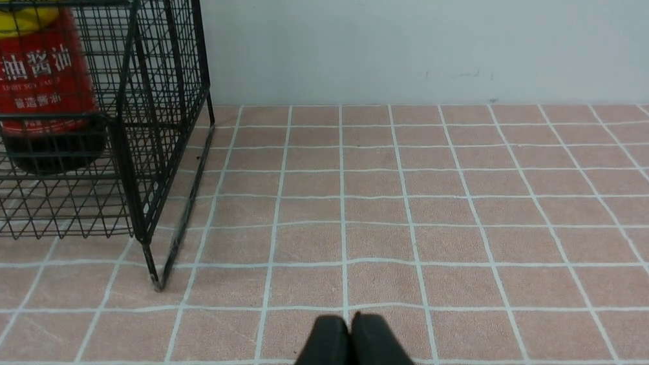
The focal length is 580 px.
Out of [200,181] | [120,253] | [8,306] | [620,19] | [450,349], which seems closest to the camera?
[450,349]

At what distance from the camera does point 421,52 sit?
570mm

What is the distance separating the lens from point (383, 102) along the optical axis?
60.2 cm

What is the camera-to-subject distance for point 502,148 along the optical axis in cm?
52.5

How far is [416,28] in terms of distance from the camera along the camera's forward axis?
1.826ft

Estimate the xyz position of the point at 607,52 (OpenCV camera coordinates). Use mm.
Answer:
(270, -124, 564)

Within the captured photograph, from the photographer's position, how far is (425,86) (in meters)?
0.590

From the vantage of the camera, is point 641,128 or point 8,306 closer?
point 8,306

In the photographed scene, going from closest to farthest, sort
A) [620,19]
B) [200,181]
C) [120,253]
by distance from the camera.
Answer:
1. [120,253]
2. [200,181]
3. [620,19]

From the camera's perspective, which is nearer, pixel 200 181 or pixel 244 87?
pixel 200 181

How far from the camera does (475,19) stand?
55.0cm

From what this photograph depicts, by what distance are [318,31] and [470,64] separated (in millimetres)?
152

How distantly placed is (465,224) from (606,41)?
261 millimetres

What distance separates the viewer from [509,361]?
32.4 centimetres

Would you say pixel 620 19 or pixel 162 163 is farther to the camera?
pixel 620 19

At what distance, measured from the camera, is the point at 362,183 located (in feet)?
1.587

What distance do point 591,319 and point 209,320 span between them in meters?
0.231

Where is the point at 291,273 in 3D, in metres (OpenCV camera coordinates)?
(-0.022, 0.061, 0.393)

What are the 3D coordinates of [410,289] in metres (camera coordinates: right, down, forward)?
(0.056, 0.069, 0.376)

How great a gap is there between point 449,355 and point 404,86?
32.7cm

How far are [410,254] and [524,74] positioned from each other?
271 millimetres

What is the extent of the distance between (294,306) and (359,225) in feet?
0.311

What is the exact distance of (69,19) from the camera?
0.380 m
